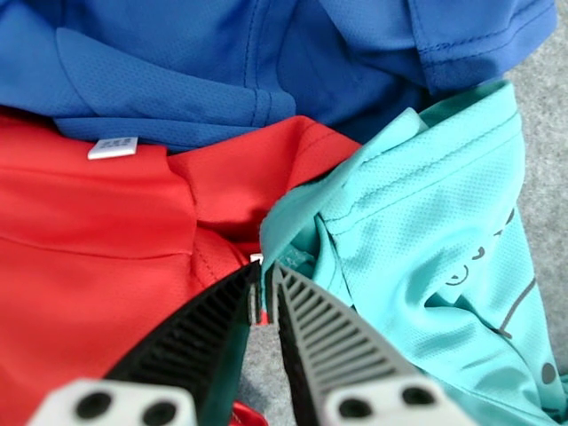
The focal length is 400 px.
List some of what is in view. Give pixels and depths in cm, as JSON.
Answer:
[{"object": "blue shirt", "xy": [222, 63], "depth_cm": 15.1}, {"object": "red shirt", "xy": [98, 240], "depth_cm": 13.1}]

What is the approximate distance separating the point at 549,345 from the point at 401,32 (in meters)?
0.158

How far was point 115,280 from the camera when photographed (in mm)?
127

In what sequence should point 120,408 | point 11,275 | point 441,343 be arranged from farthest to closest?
1. point 441,343
2. point 11,275
3. point 120,408

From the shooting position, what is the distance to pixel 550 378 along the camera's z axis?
192mm

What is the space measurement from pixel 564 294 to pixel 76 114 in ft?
0.764

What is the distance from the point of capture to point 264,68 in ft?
0.536

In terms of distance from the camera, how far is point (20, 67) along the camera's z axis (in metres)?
0.132

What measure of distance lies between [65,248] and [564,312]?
0.228 meters

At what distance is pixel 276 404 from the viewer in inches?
7.47

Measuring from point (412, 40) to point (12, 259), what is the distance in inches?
6.41

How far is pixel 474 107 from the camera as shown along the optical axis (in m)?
0.145

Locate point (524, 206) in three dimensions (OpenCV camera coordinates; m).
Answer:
(0.116, -0.004, 0.194)

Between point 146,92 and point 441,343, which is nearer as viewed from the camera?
point 146,92

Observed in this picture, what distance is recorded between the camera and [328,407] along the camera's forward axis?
73mm

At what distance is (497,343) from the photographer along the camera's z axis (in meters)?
0.178

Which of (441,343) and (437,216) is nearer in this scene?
(437,216)

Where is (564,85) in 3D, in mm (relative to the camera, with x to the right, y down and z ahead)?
(134, -61, 190)
